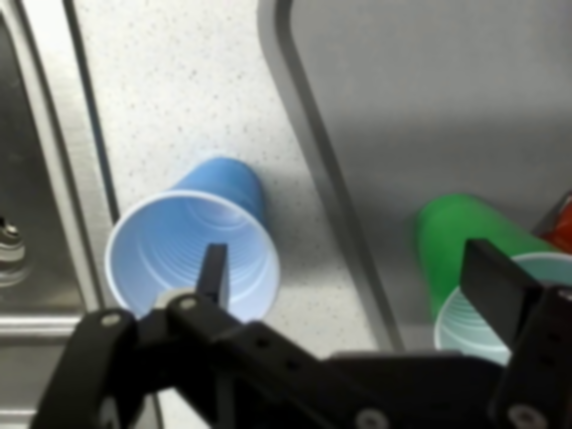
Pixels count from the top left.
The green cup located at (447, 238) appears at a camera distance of 28 centimetres.
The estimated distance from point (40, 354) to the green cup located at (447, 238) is 48 centimetres.
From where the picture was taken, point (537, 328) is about 10 centimetres away.
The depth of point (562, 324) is 10 centimetres.
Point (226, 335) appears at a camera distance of 9 centimetres.
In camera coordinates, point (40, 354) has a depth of 51 centimetres.
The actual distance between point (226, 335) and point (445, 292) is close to 17 centimetres.
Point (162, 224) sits 28 centimetres from the camera.
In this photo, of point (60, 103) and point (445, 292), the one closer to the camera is point (445, 292).
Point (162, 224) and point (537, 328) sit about 22 centimetres from each other.
